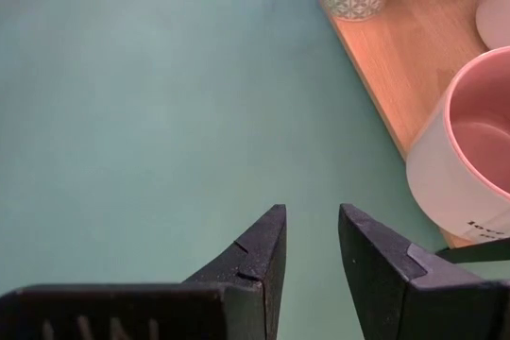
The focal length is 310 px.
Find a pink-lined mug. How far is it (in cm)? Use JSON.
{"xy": [501, 159], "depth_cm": 22.5}
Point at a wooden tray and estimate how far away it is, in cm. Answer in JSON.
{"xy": [412, 45], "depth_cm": 29.3}
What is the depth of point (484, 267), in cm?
25.9
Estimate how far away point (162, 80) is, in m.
0.375
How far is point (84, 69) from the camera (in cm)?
39.8
